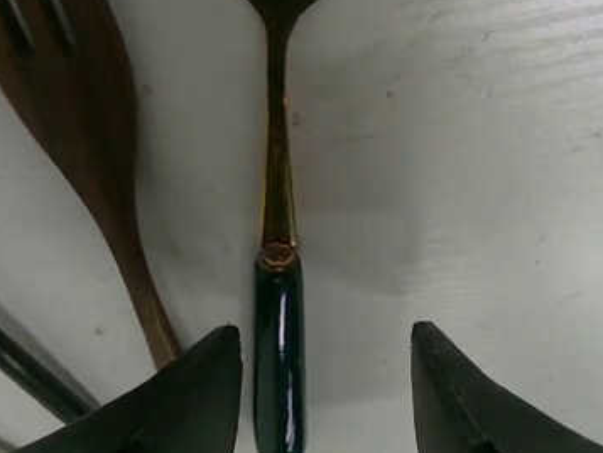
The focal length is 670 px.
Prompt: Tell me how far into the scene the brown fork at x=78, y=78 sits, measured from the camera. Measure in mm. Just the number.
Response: 119

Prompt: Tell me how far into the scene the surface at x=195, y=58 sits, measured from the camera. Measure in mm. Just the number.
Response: 118

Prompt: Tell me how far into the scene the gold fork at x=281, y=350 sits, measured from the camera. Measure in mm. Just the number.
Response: 156

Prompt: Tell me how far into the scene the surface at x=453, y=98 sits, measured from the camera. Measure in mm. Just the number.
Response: 120

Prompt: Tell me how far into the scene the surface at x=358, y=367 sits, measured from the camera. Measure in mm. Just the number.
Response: 174

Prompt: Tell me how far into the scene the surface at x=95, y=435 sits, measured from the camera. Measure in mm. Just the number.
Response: 87

